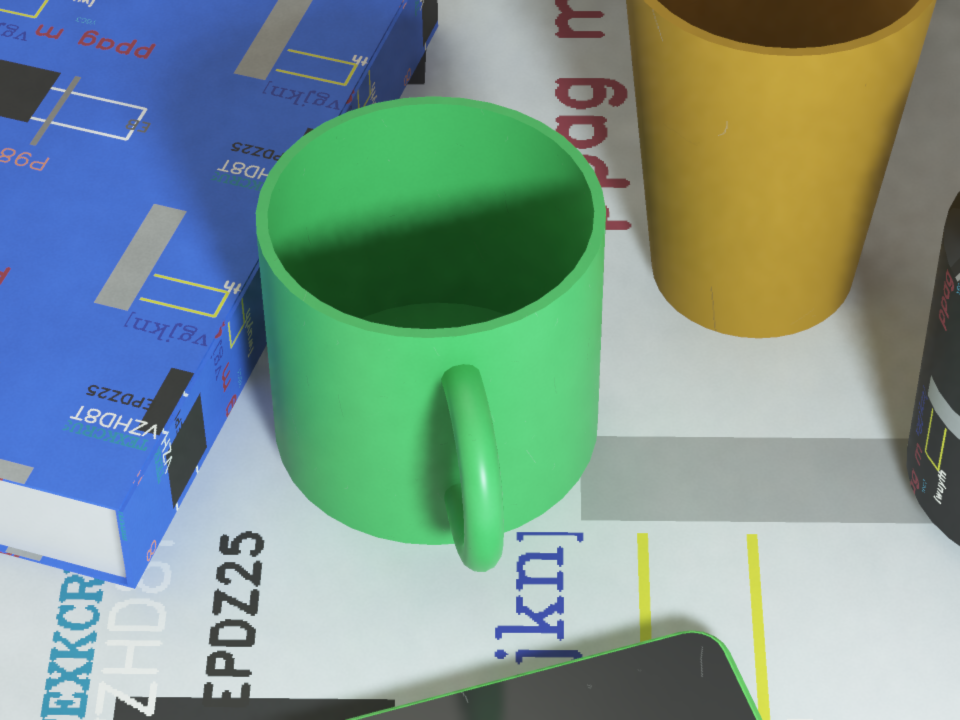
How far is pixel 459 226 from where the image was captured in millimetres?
734

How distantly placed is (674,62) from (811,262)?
0.081 metres

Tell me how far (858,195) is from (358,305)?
14.3cm

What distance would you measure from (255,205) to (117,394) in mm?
79

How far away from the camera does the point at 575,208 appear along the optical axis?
0.696 m

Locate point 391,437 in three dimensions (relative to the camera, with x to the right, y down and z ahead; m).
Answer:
(-0.022, 0.020, 0.671)

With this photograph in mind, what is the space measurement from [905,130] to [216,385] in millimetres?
236

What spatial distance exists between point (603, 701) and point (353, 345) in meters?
0.108

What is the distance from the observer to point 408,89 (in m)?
0.826

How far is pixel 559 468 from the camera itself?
2.298 ft

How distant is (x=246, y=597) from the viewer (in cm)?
68.9

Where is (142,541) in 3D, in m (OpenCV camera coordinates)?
(-0.088, 0.047, 0.688)

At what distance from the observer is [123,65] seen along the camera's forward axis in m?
0.786

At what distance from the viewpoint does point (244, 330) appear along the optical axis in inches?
28.68

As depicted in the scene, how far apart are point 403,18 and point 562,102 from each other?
0.185ft

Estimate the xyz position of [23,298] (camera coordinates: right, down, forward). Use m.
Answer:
(-0.124, -0.017, 0.719)

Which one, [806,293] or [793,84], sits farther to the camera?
[806,293]

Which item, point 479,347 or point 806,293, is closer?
point 479,347

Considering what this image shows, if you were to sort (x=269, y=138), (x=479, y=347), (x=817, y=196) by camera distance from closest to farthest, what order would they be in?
1. (x=479, y=347)
2. (x=817, y=196)
3. (x=269, y=138)

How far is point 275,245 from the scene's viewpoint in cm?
69.1

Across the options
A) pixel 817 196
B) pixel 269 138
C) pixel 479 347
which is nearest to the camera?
pixel 479 347

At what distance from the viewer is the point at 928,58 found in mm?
835
